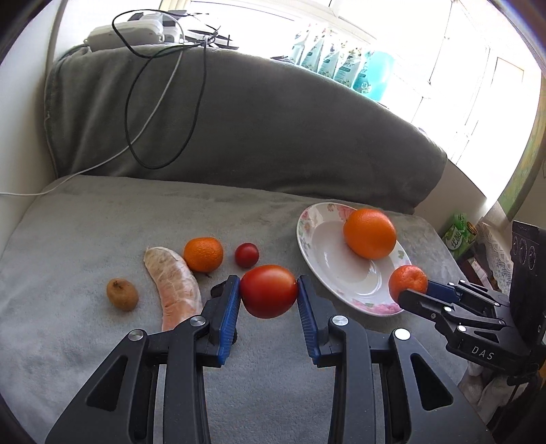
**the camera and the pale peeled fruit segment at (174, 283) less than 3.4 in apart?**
no

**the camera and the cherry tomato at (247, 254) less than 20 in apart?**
yes

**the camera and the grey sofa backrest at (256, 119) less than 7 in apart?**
no

